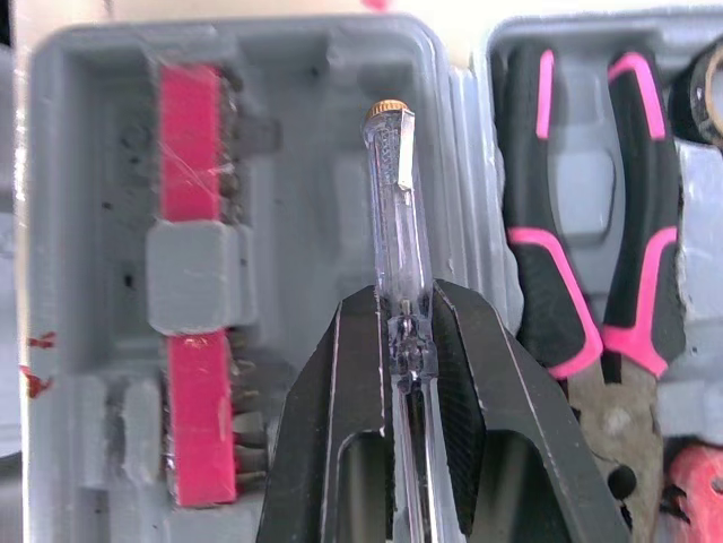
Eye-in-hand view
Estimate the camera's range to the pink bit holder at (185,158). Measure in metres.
Around 0.121 metres
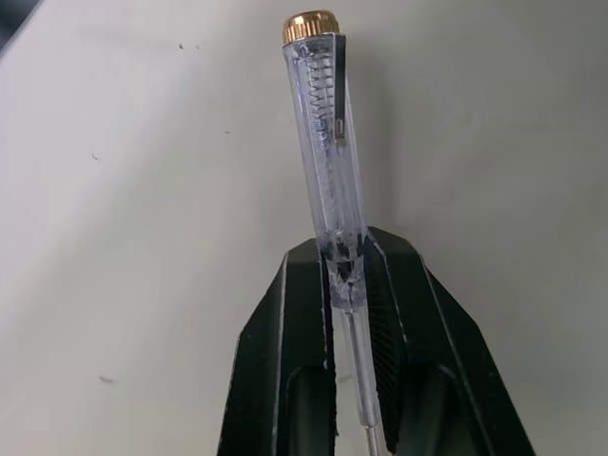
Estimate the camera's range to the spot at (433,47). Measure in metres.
Around 0.091 metres
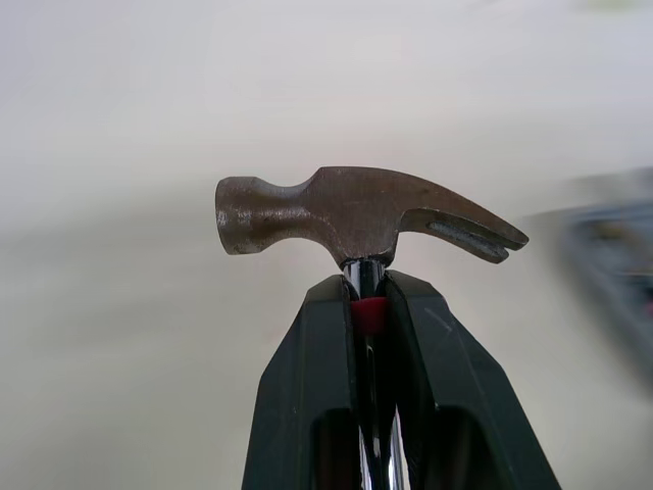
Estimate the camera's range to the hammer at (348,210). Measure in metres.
Around 0.101 metres
